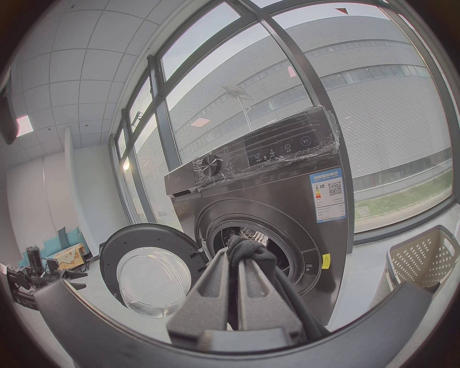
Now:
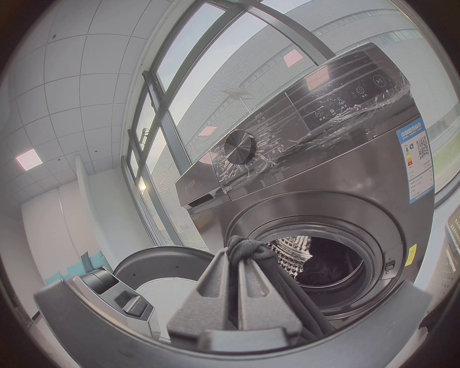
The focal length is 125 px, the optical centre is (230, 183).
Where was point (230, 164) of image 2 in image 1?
[204, 174]
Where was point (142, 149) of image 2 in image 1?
[133, 131]
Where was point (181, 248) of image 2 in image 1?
[163, 225]
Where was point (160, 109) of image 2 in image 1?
[157, 97]
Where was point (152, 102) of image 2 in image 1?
[151, 88]
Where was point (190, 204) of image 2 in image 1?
[173, 194]
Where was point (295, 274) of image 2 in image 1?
hidden
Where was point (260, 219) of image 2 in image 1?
[219, 212]
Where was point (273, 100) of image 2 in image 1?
[236, 140]
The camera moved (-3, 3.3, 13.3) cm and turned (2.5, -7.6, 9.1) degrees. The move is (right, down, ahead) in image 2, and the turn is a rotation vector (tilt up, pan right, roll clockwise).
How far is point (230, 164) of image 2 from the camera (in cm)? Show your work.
Match in image 1: (204, 174)
Lens distortion: small
Without the rotation = (204, 174) rotated by (-2.5, 7.6, -9.1) degrees = (220, 182)
Parallax in y = 182 - 164 = 18 px
Pixels from centre = 182 - 183 = -1 px
Depth = (focal length * move down - pixels from centre * move ahead) / parallax = (125 * 3.3 - (-1) * 13.3) / 18 = (412.5 - (-13.3)) / 18 = 425.8 / 18 = 23.7 cm
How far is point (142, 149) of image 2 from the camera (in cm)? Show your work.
Match in image 1: (133, 131)
Lens distortion: too large to triangulate
Depth by eye ≈ 212.3 cm
